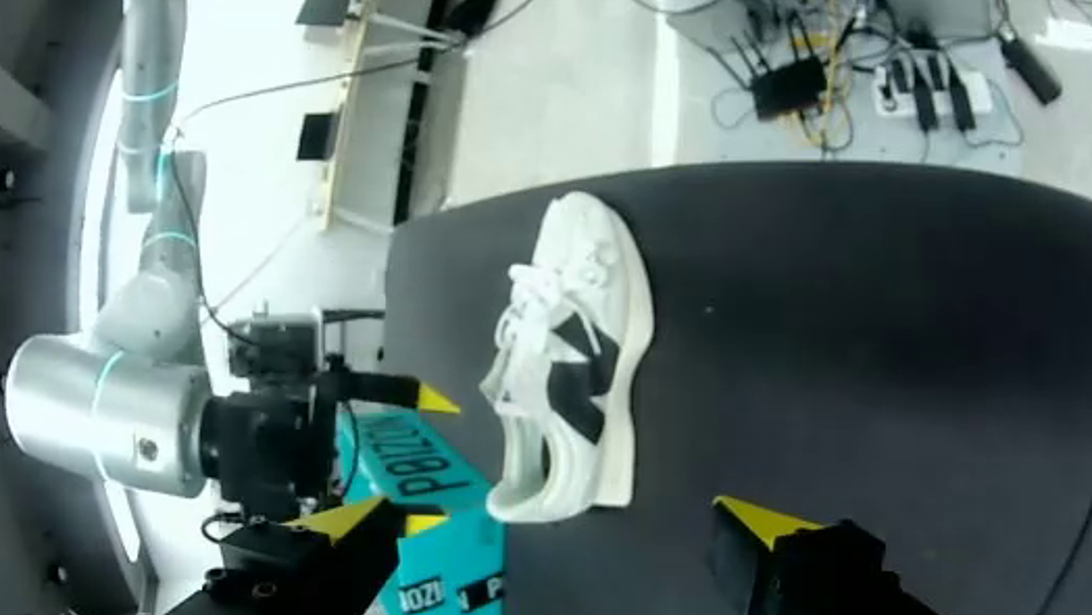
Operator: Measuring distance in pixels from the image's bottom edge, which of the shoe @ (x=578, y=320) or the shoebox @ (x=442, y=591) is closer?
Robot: the shoebox
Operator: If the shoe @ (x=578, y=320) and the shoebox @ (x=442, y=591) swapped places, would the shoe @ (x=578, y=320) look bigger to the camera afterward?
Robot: no
